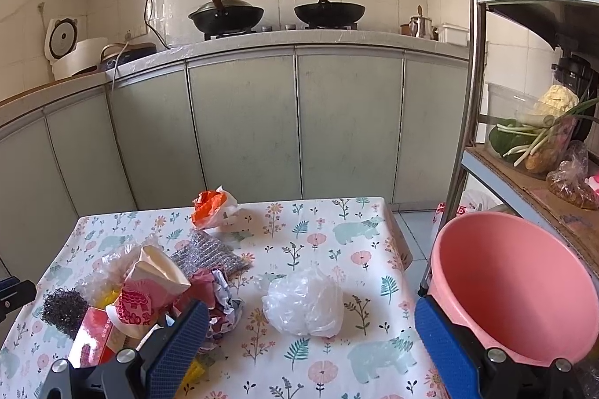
- farthest of the white plastic bag located at <304, 305> and the metal shelf rack located at <532, 190>: The metal shelf rack
- the white plastic bag located at <304, 305> width, estimated: 2.6 in
- camera range to the pink bucket located at <517, 285>: 11.8 in
- straight-line distance the white plastic bag located at <304, 305> to the pink bucket located at <517, 285>: 12.5 in
